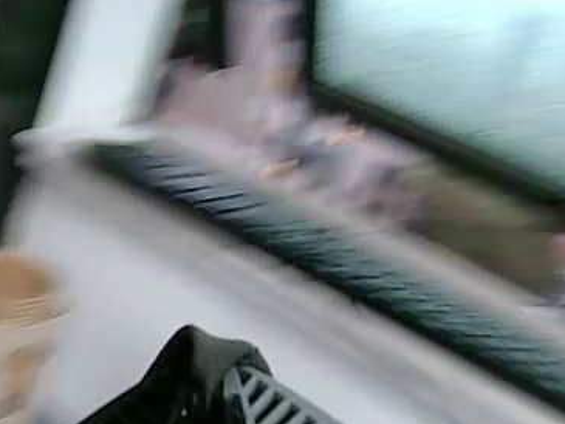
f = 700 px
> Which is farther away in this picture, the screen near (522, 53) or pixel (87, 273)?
Pixel (87, 273).
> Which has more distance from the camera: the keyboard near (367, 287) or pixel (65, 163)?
Pixel (65, 163).
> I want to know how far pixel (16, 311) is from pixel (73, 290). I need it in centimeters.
11.8 cm.
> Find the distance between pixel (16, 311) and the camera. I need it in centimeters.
61.3 cm.
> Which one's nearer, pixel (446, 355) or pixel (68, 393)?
Pixel (446, 355).
